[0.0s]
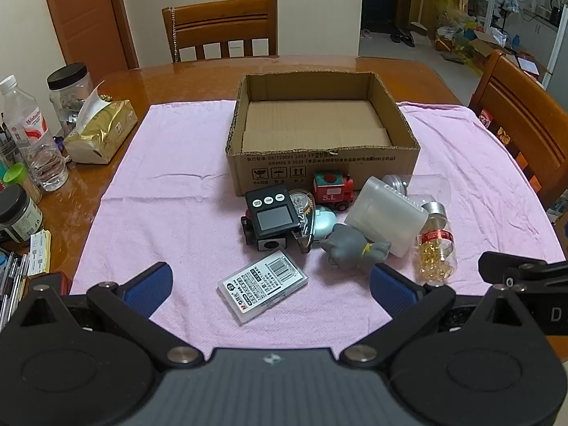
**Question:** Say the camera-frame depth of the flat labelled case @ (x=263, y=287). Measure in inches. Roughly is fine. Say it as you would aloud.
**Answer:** thirteen inches

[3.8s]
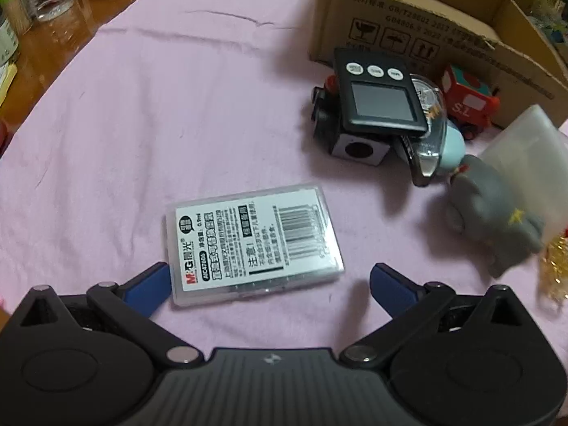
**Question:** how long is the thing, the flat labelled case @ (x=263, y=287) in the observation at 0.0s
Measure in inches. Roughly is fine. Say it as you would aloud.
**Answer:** three inches

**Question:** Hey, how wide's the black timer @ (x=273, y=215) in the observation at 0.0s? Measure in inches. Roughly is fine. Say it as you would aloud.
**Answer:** two inches

